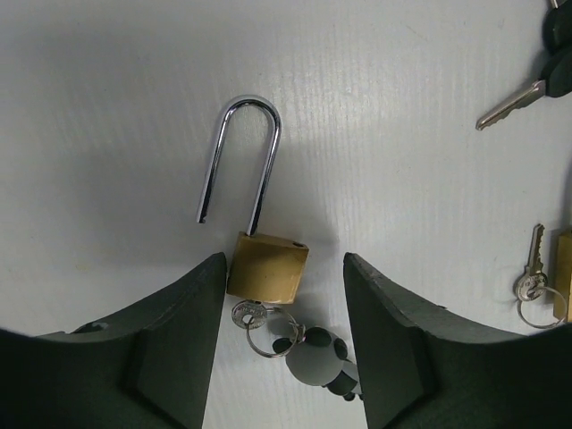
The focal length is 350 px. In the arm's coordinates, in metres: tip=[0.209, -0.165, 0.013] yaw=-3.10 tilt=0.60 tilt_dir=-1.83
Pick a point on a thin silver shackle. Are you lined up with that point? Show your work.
Thin silver shackle: at (245, 100)
Where the gripper would land if lowered straight down: (284, 260)
Gap right in the picture ≈ -0.013 m
Gap up in the picture ≈ 0.065 m
Picture right, in the arm's axes = (cos(yaw), sin(yaw)) = (cos(-3.10), sin(-3.10)) = (-0.999, -0.042)
Picture up, in the arm's axes = (-sin(yaw), cos(yaw)) = (0.042, -0.999)
Move = gap right × picture right + gap up × picture up = -0.013 × (-0.999, -0.042) + 0.065 × (0.042, -0.999) = (0.016, -0.064) m
Target = tip + move = (0.209, -0.165) + (0.016, -0.064) = (0.225, -0.229) m
Length of the move = √(0.016² + (-0.064)²) = 0.066 m
Lined up (within 0.02 m)? 0.066 ≥ 0.02, so no
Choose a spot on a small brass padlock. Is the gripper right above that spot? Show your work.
Small brass padlock: at (266, 267)
Where the gripper would land if lowered straight down: (284, 260)
Gap right in the picture ≈ -0.009 m
Gap up in the picture ≈ 0.001 m
Picture right, in the arm's axes = (cos(yaw), sin(yaw)) = (cos(-3.10), sin(-3.10)) = (-0.999, -0.042)
Picture up, in the arm's axes = (-sin(yaw), cos(yaw)) = (0.042, -0.999)
Move = gap right × picture right + gap up × picture up = -0.009 × (-0.999, -0.042) + 0.001 × (0.042, -0.999) = (0.009, -0.001) m
Target = tip + move = (0.209, -0.165) + (0.009, -0.001) = (0.218, -0.166) m
Length of the move = √(0.009² + (-0.001)²) = 0.009 m
Lined up (within 0.02 m)? 0.009 < 0.02, so yes
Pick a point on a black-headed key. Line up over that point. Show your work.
Black-headed key: at (552, 84)
Where the gripper would land if lowered straight down: (284, 260)
Gap right in the picture ≈ 0.114 m
Gap up in the picture ≈ 0.070 m
Picture right, in the arm's axes = (cos(yaw), sin(yaw)) = (cos(-3.10), sin(-3.10)) = (-0.999, -0.042)
Picture up, in the arm's axes = (-sin(yaw), cos(yaw)) = (0.042, -0.999)
Move = gap right × picture right + gap up × picture up = 0.114 × (-0.999, -0.042) + 0.070 × (0.042, -0.999) = (-0.111, -0.075) m
Target = tip + move = (0.209, -0.165) + (-0.111, -0.075) = (0.098, -0.240) m
Length of the move = √((-0.111)² + (-0.075)²) = 0.134 m
Lined up already (within 0.02 m)? 0.134 ≥ 0.02, so no
